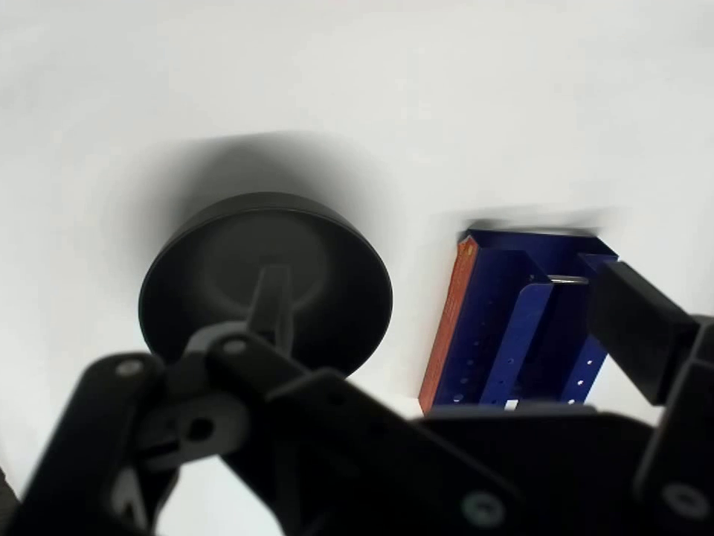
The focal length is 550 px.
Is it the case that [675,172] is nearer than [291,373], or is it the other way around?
[291,373]

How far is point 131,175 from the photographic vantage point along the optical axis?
36.8cm

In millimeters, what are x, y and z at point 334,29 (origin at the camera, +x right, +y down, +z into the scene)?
(-14, -149, 341)

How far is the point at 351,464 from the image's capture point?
0.260 feet

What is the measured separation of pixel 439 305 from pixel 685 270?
0.212m

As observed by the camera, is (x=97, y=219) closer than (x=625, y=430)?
No

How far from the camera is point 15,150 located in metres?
0.353

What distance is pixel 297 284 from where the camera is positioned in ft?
1.363

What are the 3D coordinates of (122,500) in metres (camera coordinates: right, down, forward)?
(-0.033, 0.033, 0.078)

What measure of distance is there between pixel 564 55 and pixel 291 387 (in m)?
0.348

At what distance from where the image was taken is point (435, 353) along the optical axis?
1.508 ft

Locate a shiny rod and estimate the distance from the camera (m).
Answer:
(567, 280), 0.390 m

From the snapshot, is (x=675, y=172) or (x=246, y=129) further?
(x=675, y=172)

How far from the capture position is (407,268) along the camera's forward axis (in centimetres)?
42.6

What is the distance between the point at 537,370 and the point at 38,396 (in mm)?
400

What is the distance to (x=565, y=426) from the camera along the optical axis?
0.091 metres

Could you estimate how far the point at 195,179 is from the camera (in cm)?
37.5

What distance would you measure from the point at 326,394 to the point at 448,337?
353 millimetres
